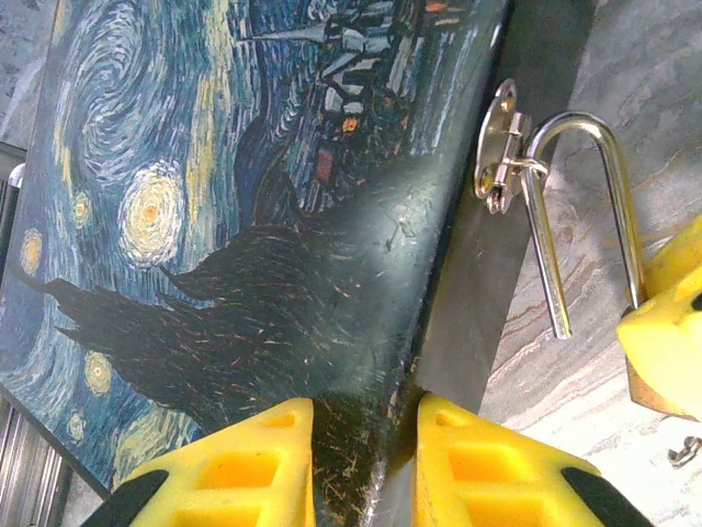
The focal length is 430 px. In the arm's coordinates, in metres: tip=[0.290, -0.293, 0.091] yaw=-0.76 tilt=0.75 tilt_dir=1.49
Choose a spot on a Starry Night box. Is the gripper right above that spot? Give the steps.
Starry Night box: at (247, 235)
Where the gripper would land: (362, 426)
Offset right in the picture ≈ -0.027 m
Offset up in the picture ≈ 0.042 m
Picture right, in the arm's axes = (cos(yaw), sin(yaw)) = (cos(-0.76), sin(-0.76)) = (0.725, -0.689)
Picture up, in the arm's axes = (-sin(yaw), cos(yaw)) = (0.689, 0.725)
Move = offset right × picture right + offset up × picture up = -0.027 × (0.725, -0.689) + 0.042 × (0.689, 0.725) = (0.009, 0.049) m
New position = tip + move = (0.290, -0.293) + (0.009, 0.049) = (0.299, -0.244) m
Distance to move = √(0.009² + 0.049²) = 0.050 m
Lined up (within 0.02 m)? 0.050 ≥ 0.02, so no
